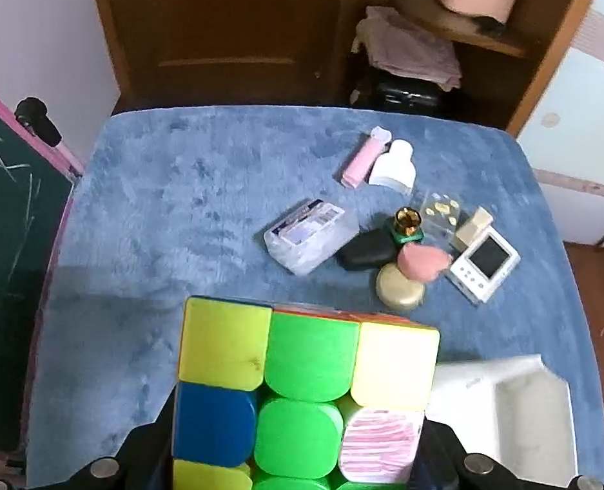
Which is at less depth: the spot at [294, 161] or the spot at [78, 75]? Reply in plain English.
Between the spot at [294, 161] and the spot at [78, 75], the one that comes first in depth is the spot at [294, 161].
Between the spot at [576, 78] and the spot at [122, 80], which is at greater depth? Reply in plain English.
Out of the spot at [576, 78] and the spot at [122, 80], the one further from the camera is the spot at [122, 80].
farther from camera: the spot at [523, 172] than the spot at [179, 323]?
Yes
Need depth of the spot at [189, 176] from the camera. Reply in plain English.
In this image, the depth of the spot at [189, 176] is roughly 468 mm.
